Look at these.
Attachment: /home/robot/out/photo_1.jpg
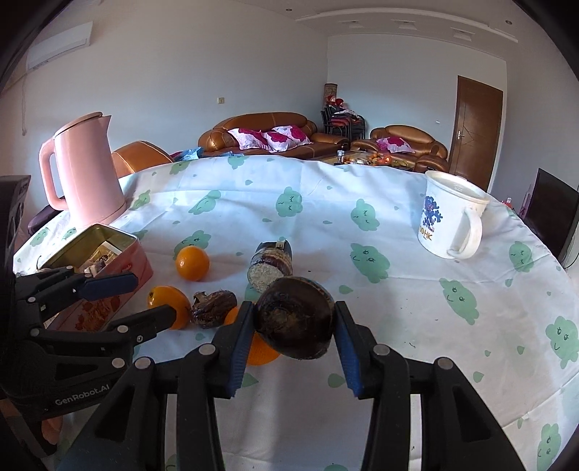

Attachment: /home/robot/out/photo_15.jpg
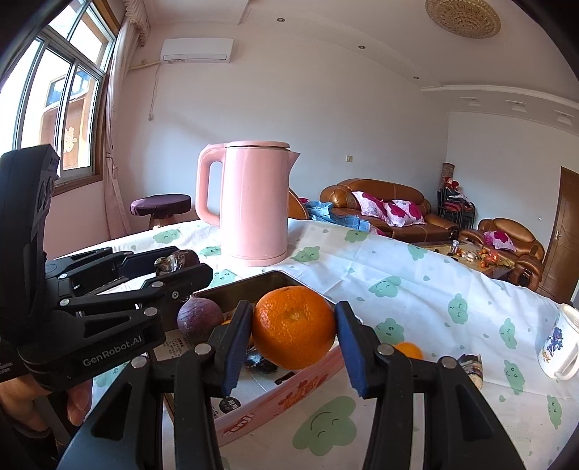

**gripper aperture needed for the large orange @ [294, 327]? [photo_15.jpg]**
About 4.2 centimeters across.

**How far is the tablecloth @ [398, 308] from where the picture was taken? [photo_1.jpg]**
18.4 centimeters, roughly.

